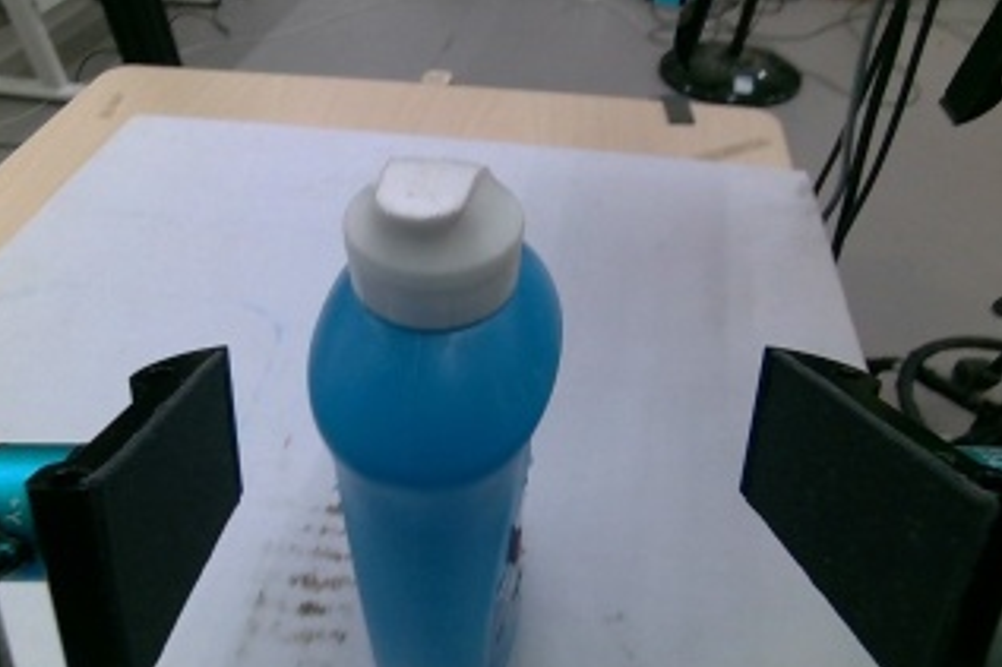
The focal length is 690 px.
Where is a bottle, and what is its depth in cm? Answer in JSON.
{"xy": [440, 324], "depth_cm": 12.1}
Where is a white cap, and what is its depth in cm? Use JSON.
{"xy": [434, 222], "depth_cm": 10.9}
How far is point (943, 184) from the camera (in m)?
1.587
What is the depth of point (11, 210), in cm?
47.4
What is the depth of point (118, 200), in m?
0.462
